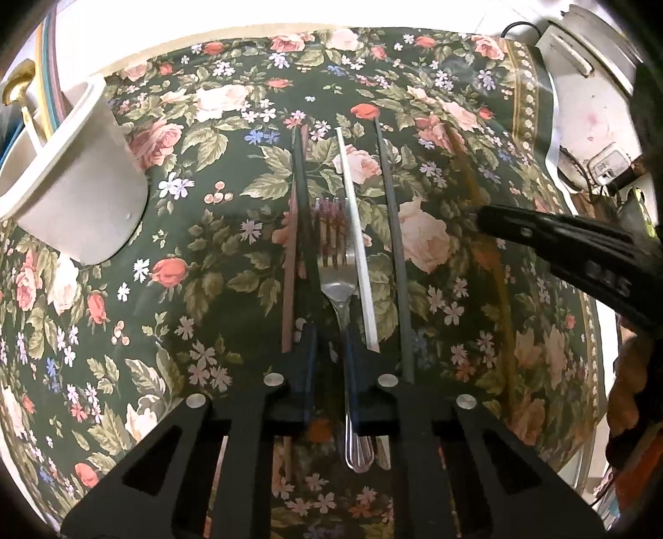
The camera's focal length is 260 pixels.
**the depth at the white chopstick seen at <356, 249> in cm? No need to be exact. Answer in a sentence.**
The z-distance from the camera to the white chopstick seen at <356, 249> is 15 cm.

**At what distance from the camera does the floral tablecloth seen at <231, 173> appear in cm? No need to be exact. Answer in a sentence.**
The image puts the floral tablecloth seen at <231, 173> at a depth of 16 cm.

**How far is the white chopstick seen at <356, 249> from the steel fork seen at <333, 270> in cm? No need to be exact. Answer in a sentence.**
A straight line from the white chopstick seen at <356, 249> to the steel fork seen at <333, 270> would be 2 cm long.

